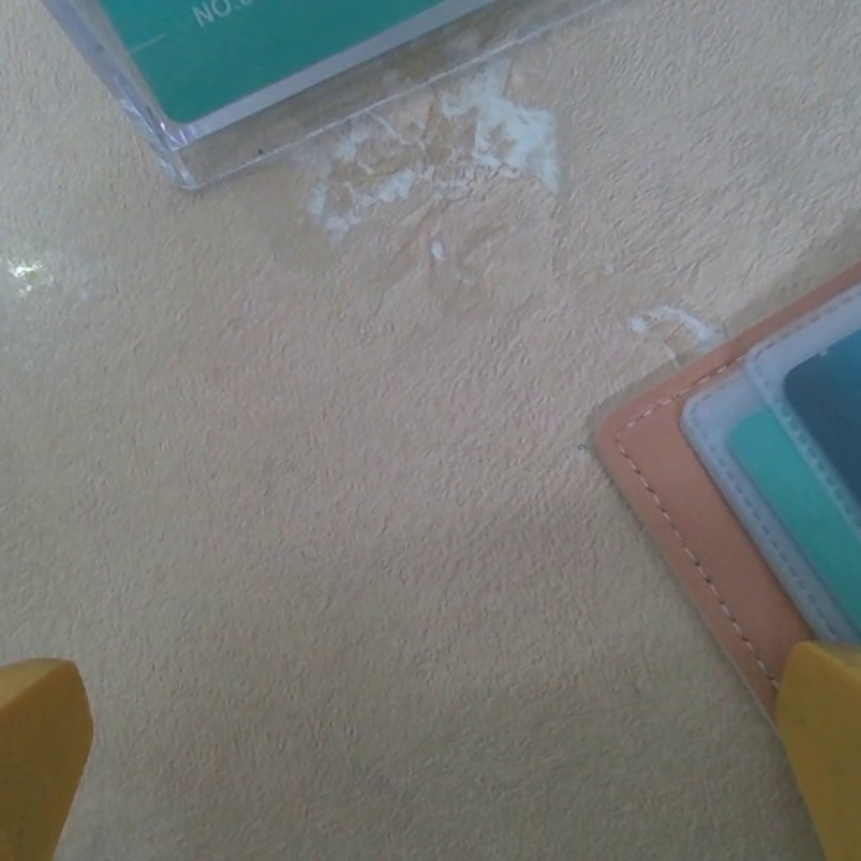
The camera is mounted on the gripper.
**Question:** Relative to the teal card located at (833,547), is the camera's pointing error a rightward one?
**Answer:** No

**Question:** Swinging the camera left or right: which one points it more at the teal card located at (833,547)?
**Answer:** Right

